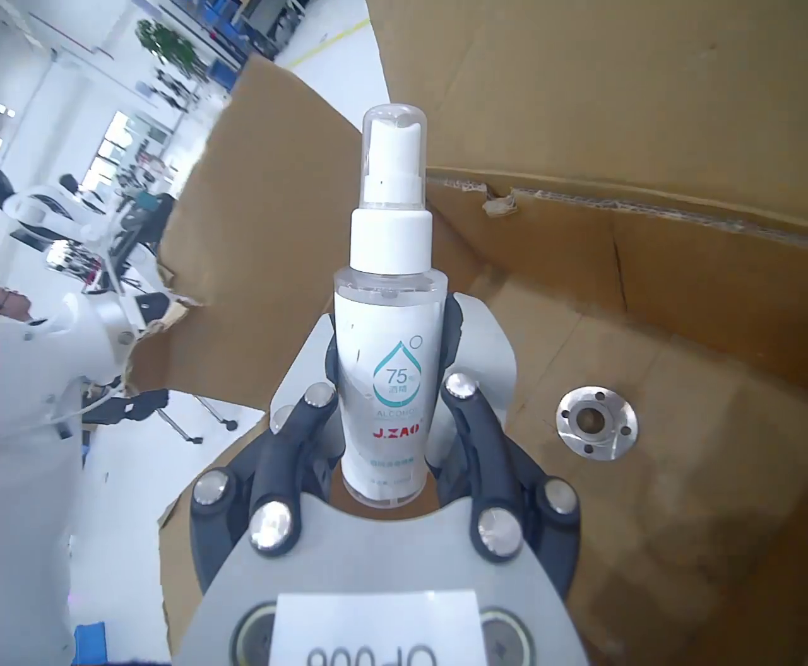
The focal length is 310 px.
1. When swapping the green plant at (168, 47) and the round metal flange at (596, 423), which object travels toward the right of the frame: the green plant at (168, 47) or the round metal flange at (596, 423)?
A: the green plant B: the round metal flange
A
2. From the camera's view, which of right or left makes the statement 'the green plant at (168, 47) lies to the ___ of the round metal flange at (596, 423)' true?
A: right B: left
B
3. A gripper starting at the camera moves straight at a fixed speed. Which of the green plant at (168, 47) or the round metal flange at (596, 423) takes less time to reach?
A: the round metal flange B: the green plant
A
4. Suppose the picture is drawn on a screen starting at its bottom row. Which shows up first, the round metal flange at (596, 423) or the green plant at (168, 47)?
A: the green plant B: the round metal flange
B
